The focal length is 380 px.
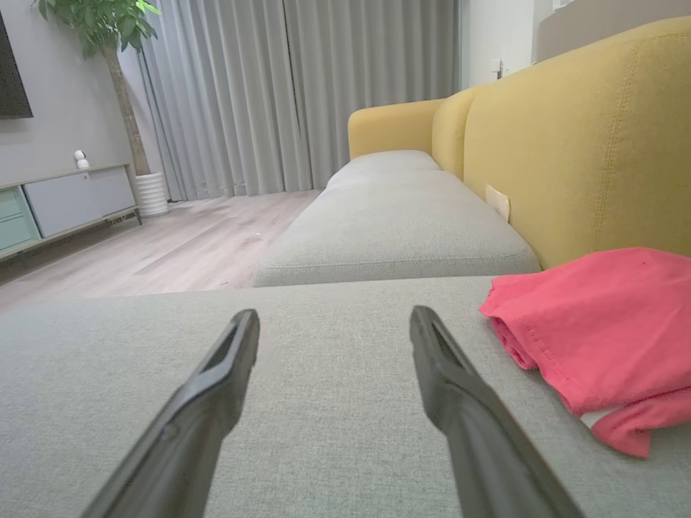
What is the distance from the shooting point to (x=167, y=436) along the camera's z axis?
63 mm

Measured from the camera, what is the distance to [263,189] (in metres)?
4.019

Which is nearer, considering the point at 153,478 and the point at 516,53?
the point at 153,478

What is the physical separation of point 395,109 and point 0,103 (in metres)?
2.527

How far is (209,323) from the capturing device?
1.334ft

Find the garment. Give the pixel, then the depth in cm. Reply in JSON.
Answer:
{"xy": [633, 321], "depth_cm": 26.1}

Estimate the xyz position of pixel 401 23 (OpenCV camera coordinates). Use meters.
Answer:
(0.480, -2.057, 3.432)

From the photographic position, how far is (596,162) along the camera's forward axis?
0.565 meters

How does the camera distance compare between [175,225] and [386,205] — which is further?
[175,225]

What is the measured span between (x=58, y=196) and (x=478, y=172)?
2424mm

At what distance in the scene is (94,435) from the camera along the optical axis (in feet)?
0.850

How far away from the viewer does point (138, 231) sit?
2.811 metres

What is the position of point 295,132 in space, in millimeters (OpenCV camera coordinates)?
(-505, -1247, 3806)

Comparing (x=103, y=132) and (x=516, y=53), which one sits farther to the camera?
(x=103, y=132)

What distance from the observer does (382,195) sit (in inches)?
43.96

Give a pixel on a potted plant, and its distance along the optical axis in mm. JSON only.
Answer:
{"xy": [101, 16], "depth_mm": 2778}

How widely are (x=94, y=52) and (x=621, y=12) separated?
350.4 cm

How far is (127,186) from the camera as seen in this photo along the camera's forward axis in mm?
2922

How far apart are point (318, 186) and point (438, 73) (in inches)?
59.46
